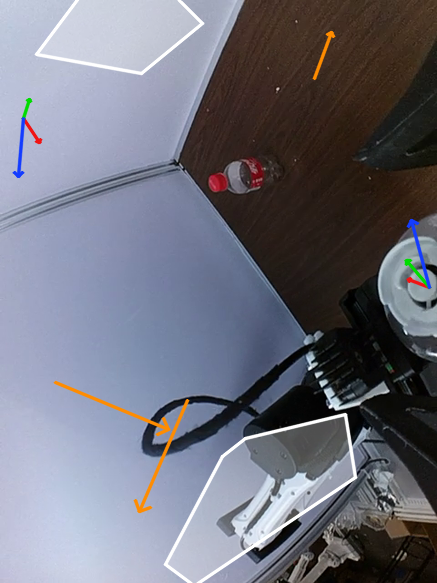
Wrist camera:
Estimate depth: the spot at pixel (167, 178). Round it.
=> 86 centimetres.
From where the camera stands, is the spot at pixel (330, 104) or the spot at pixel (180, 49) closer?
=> The closer one is the spot at pixel (330, 104).
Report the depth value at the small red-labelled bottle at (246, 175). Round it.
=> Depth: 51 centimetres.
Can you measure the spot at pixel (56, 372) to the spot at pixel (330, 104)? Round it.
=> Looks like 70 centimetres.
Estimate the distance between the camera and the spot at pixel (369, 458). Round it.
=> The camera is 67 centimetres from the spot at pixel (369, 458).
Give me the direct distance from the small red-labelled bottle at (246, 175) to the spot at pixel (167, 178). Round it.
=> Estimated: 42 centimetres.
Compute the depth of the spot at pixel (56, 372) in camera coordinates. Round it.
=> I'd say 54 centimetres.
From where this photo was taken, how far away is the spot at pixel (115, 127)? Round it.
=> It's roughly 61 centimetres from the lens.
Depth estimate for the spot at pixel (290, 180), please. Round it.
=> 57 centimetres from the camera.
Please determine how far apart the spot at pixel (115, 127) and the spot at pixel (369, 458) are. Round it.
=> Around 105 centimetres, point to point.
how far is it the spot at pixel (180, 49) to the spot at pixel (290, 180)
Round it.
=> They're about 36 centimetres apart.
